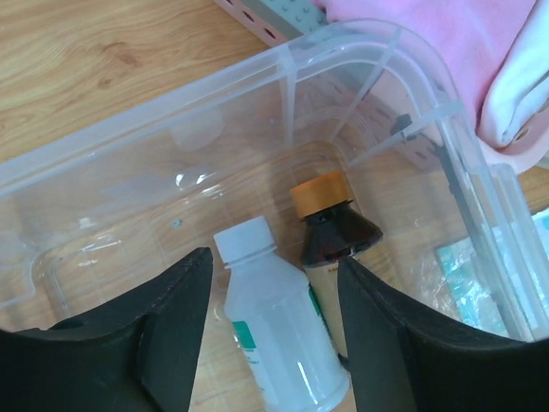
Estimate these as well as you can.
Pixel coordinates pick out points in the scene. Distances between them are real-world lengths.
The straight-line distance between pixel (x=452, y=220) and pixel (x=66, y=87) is 9.6 inches.
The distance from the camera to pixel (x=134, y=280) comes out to 8.7 inches.
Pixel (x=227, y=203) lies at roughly 8.7 inches from the camera.
